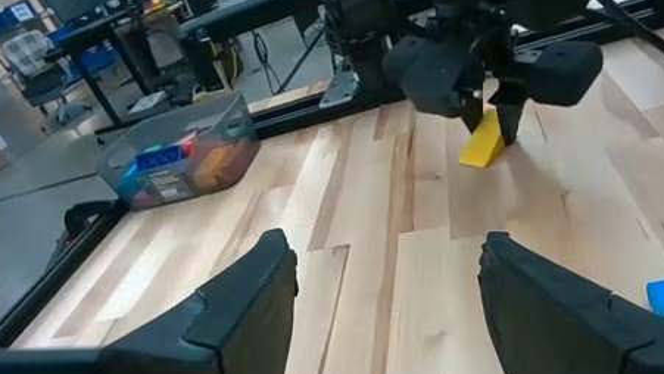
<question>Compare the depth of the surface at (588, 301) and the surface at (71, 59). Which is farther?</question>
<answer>The surface at (71, 59).</answer>
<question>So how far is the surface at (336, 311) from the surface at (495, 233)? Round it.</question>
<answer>10 inches.</answer>
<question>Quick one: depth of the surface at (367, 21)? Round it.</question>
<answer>23 inches.</answer>
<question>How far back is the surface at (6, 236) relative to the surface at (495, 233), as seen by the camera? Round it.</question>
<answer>127 inches.</answer>
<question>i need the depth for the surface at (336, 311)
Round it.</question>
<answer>14 inches.</answer>
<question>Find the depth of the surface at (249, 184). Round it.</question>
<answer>24 inches.</answer>
